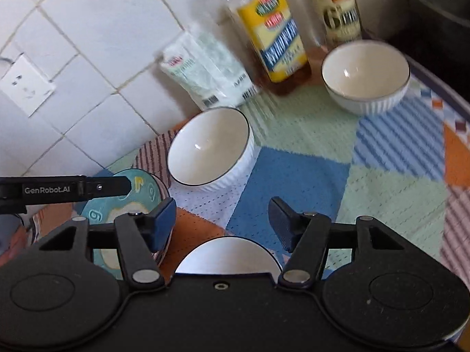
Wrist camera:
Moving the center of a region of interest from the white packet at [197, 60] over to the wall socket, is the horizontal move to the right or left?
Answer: Left
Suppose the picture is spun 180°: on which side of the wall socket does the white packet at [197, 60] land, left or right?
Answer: Left
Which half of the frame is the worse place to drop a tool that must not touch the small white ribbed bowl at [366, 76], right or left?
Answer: Right
